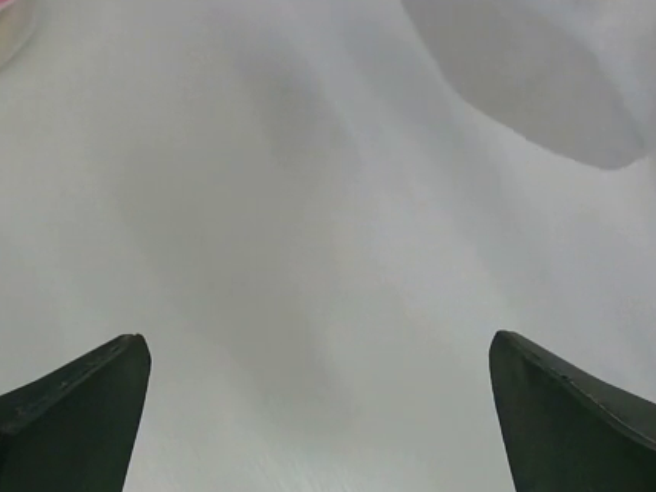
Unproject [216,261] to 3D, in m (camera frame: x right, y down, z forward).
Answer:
(-0.081, 0.011, 0.432)

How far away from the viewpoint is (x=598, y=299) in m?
0.595

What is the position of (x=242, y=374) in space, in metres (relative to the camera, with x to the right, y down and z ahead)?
(-0.060, 0.090, 0.416)

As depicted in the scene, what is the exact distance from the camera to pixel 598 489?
91 millimetres

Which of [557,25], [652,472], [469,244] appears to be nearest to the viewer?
[652,472]

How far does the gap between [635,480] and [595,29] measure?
0.204 m

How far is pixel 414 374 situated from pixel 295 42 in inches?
11.79

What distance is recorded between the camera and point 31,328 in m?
0.365

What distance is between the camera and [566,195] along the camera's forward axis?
61.9 cm

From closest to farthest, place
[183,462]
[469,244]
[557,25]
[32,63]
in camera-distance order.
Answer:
[557,25] < [183,462] < [32,63] < [469,244]

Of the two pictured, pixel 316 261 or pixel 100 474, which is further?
pixel 316 261

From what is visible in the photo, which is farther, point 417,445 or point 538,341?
point 538,341

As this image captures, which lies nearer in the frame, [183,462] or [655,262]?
[183,462]

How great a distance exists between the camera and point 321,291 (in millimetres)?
462

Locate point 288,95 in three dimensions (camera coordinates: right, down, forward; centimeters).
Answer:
(-3.3, -12.5, 50.4)

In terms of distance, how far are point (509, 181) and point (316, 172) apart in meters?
0.208

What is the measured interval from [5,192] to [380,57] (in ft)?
1.126

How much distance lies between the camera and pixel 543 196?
60.3 cm

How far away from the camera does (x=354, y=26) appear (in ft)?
1.834

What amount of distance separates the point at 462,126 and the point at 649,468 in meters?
0.532

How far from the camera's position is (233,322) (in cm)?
42.4

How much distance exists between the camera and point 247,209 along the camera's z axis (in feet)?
1.495

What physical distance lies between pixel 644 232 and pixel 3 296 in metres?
0.622
